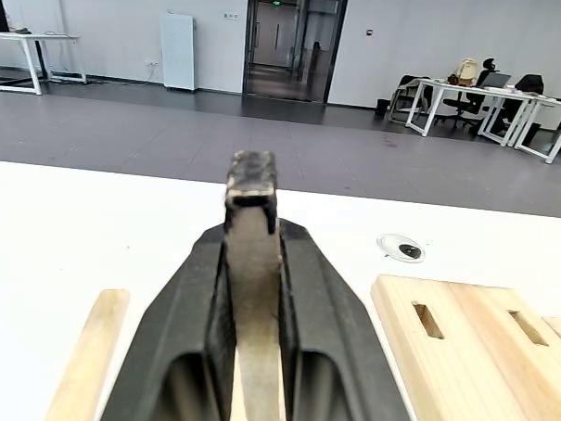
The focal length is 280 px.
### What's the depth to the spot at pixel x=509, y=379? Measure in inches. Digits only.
8

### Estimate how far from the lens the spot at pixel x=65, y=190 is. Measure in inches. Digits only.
15

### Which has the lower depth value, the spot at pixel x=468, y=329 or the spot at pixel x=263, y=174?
spot at pixel x=263, y=174

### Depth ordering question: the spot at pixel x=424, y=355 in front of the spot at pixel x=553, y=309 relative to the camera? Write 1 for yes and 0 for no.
1

